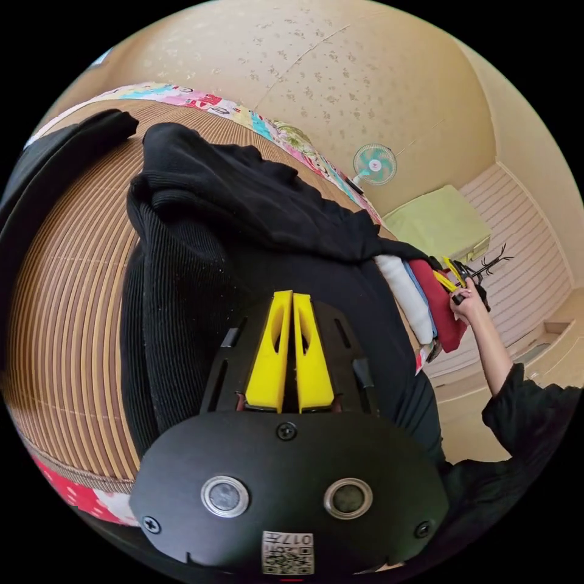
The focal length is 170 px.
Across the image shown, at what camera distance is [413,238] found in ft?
7.337

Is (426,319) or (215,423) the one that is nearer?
(215,423)

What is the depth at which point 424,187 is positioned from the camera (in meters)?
1.891

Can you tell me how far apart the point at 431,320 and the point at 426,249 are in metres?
2.314

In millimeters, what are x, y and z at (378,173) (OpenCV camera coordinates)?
(872, -1300, 1381)

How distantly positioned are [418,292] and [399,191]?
2.438 metres

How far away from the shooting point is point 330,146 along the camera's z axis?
138.7cm

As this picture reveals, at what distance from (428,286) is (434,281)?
0.033m

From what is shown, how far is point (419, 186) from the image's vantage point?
188.3 cm

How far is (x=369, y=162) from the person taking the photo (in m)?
1.322

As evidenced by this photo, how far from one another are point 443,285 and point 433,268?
0.091 m

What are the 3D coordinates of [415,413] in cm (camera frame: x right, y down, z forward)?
(41.0, 39.4, 41.8)

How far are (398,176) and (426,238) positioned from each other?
40.79 inches

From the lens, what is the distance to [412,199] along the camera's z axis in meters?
2.140

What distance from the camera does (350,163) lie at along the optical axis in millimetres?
1597

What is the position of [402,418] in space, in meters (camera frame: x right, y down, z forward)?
(0.362, 0.405, 0.424)

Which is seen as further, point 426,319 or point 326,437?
point 426,319

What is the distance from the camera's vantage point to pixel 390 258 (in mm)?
542

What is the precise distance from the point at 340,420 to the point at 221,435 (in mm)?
41

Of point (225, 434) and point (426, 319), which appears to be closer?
point (225, 434)

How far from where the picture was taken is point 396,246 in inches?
20.22
